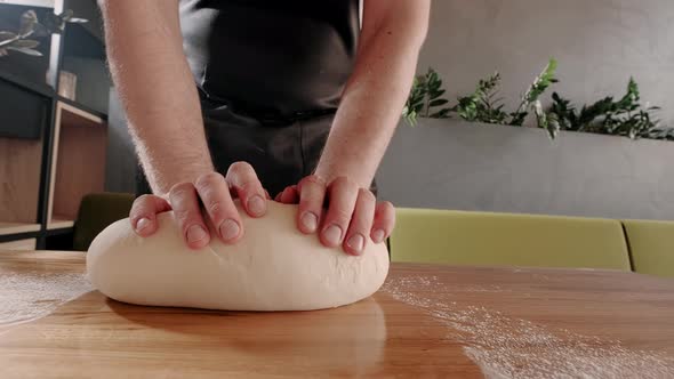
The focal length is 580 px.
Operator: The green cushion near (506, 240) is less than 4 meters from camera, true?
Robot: Yes
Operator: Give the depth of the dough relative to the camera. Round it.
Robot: Somewhere near 0.7 meters.
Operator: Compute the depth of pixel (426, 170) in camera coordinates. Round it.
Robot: Looks like 2.3 meters.
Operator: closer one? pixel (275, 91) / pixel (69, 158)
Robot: Pixel (275, 91) is closer.
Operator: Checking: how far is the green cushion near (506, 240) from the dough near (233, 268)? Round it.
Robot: I get 1.1 meters.
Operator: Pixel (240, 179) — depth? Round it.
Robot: Around 0.7 meters.
